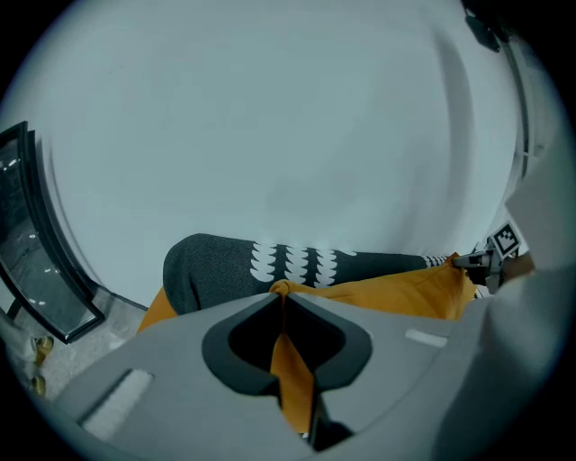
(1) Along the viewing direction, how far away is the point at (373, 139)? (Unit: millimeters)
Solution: Maybe 201 millimeters.
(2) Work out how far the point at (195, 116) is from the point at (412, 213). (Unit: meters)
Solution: Looks like 0.532 meters.
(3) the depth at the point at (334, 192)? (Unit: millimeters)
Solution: Looks like 250 millimeters.
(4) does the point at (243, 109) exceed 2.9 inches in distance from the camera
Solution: yes
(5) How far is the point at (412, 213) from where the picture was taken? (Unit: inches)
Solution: It's about 11.7 inches away.
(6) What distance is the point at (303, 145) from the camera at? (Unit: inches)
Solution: About 8.0 inches.
